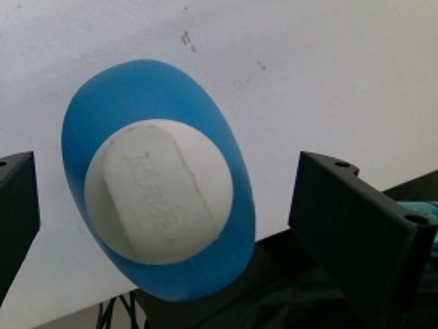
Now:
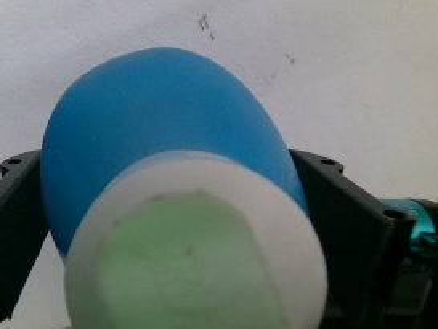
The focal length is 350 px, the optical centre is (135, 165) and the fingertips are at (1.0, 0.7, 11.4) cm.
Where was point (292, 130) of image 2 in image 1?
[267, 127]
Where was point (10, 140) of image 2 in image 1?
[22, 146]
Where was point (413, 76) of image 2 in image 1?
[367, 76]
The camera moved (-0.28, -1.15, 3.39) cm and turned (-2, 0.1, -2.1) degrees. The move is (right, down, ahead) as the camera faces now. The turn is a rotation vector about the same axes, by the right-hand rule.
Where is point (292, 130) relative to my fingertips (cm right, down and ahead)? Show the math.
Match in image 1: (267, 127)
Lens distortion: small
Corrected for the turn = (267, 127) rotated by (2, -0.1, 2.1) degrees = (268, 119)
Disparity in x = 268 - 292 = -24 px
Pixels from centre = 268 - 135 = 133 px
Depth = (focal length · move right - pixels from centre · move ahead) / disparity = (350 · (-0.28) - 133 · 3.39) / (-24) = (-98 - 450.87) / (-24) = -548.87 / (-24) = 22.9 cm
Right of the camera = (x - centre x) · depth / focal length = (292 - 135) · 22.9 / 350 = 10.3 cm
Down from the camera = (y - centre y) · depth / focal length = (130 - 165) · 22.9 / 350 = -2.3 cm
From the fingertips = (right, down, depth) - fingertips = (10.3, -2.3, 22.9) - (1.0, 0.7, 11.4) = (9.3, -3.0, 11.5) cm
Would closing now pinch that exact spot? no
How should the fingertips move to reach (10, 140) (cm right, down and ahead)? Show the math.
Match in image 1: (22, 146)
Lens distortion: small
Corrected for the turn = (22, 146) rotated by (2, -0.1, 2.1) degrees = (22, 130)
Disparity in x = 22 - 10 = 12 px
Pixels from centre = 22 - 135 = -113 px
Depth = (focal length · move right - pixels from centre · move ahead) / disparity = (350 · (-0.28) - (-113) · 3.39) / 12 = (-98 - (-383.07)) / 12 = 285.07 / 12 = 23.8 cm
Right of the camera = (x - centre x) · depth / focal length = (10 - 135) · 23.8 / 350 = -8.5 cm
Down from the camera = (y - centre y) · depth / focal length = (140 - 165) · 23.8 / 350 = -1.7 cm
From the fingertips = (right, down, depth) - fingertips = (-8.5, -1.7, 23.8) - (1.0, 0.7, 11.4) = (-9.5, -2.4, 12.4) cm
Would closing now pinch that exact spot? no
